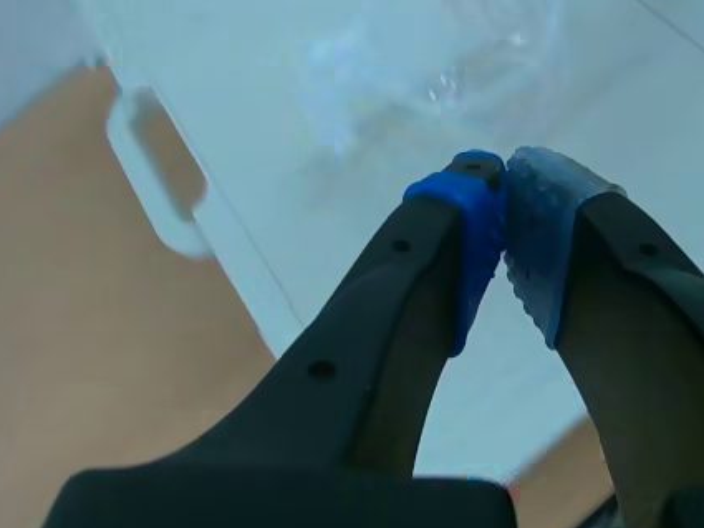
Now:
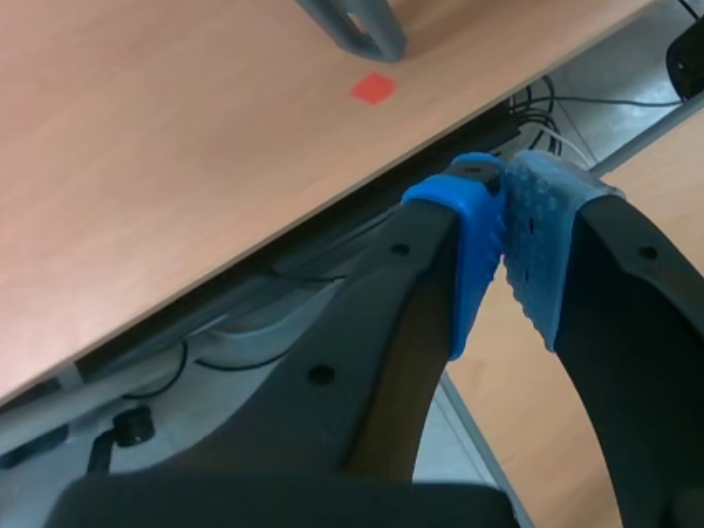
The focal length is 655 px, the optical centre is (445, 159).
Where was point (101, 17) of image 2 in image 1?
hidden
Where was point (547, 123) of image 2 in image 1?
hidden
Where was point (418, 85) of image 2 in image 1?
[541, 488]
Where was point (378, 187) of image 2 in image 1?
out of view
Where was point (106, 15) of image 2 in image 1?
hidden
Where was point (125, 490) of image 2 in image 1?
on the gripper
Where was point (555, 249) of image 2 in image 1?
on the gripper
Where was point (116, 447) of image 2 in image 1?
out of view
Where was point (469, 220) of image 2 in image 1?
on the gripper
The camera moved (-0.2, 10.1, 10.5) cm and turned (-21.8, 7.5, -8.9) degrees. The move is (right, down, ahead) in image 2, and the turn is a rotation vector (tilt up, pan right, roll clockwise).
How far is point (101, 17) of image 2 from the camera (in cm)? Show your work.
Same point in image 1: hidden, so can't triangulate
Estimated depth ≈ 46.0 cm
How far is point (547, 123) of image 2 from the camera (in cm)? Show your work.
Same point in image 1: hidden, so can't triangulate
Estimated depth ≈ 98.9 cm
